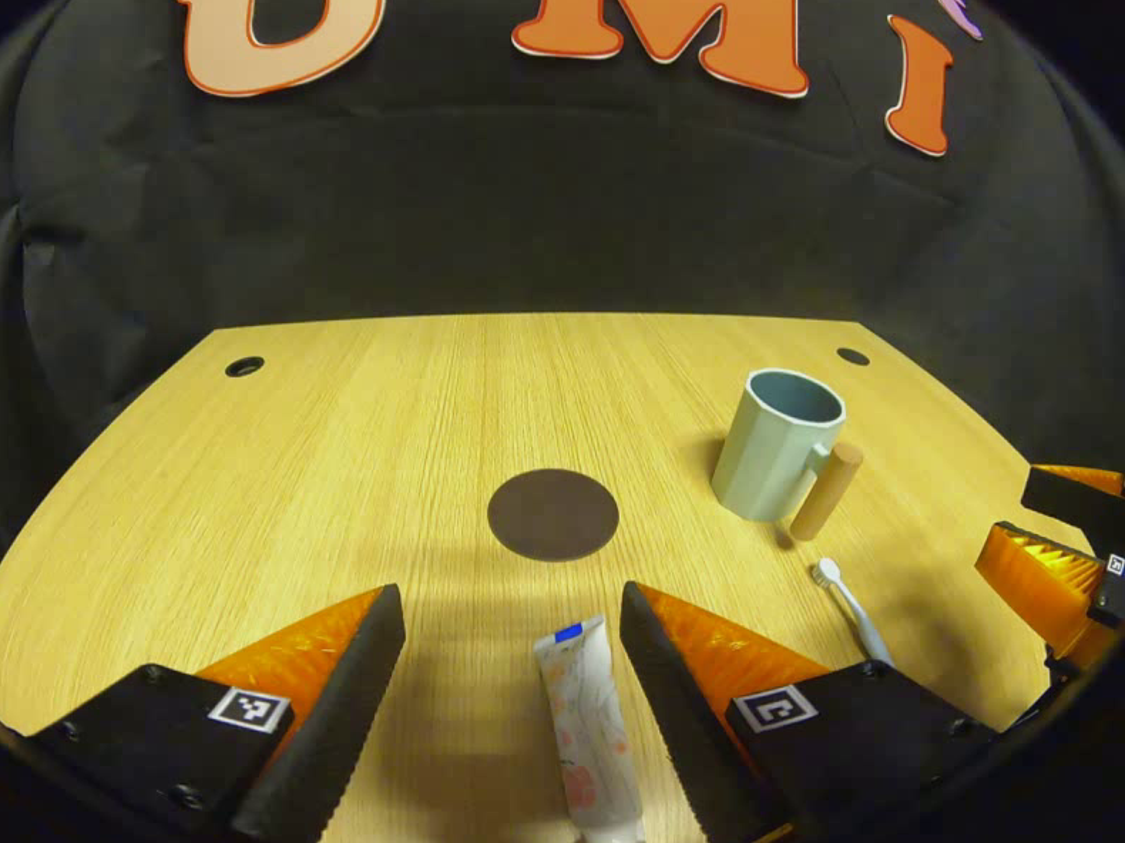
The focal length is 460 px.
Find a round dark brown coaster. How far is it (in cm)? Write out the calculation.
Position in the image: (550, 513)
Edge pixels: (487, 514), (617, 514)
Apparent size = 617 - 487 = 130 px
Physical size ≈ 7.3 cm
Depth = focal length × physical size / apparent size = 460 × 7.3 / 130 = 25.8 cm
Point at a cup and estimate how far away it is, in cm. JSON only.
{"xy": [785, 437], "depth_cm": 20.8}
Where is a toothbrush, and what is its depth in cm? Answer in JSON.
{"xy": [823, 570], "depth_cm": 18.8}
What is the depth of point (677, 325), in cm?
50.8
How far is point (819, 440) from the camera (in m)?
0.201
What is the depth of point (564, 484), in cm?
26.6
